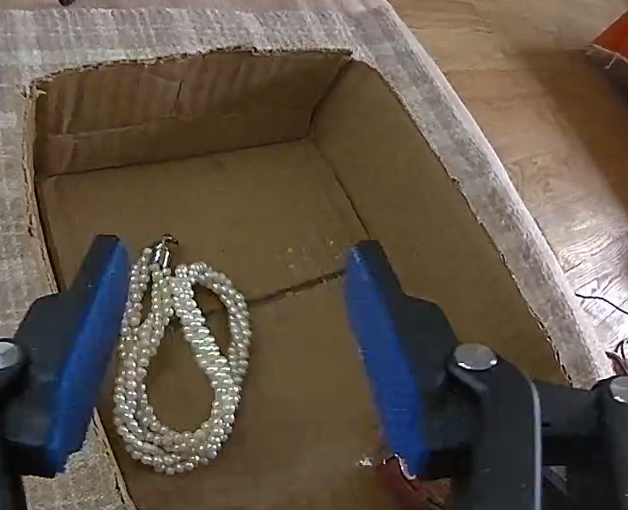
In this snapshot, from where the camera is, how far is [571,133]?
1.12 meters

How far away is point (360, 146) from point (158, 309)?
0.13 metres

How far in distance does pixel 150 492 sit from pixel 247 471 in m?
0.04

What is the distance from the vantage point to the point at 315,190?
11.15 inches

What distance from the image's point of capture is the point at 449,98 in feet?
1.23

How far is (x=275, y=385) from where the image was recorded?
0.23 m

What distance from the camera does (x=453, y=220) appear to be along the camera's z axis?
247mm

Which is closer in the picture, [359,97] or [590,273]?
[359,97]

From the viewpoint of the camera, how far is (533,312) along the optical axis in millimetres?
226

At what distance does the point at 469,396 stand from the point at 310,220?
0.20 metres

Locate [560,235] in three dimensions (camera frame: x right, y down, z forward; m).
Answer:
(0.448, -0.012, 0.929)

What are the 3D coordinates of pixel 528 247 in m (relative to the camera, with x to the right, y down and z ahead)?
(0.134, 0.001, 0.326)

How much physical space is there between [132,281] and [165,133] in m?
0.07

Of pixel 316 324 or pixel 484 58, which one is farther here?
pixel 484 58

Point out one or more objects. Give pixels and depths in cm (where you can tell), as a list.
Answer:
- open cardboard box (404,127): 25.4 cm
- coiled multi-strand pearl necklace (183,360)

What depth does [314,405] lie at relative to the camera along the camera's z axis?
232 mm

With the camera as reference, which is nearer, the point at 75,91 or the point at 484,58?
the point at 75,91

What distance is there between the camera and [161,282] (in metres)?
0.21
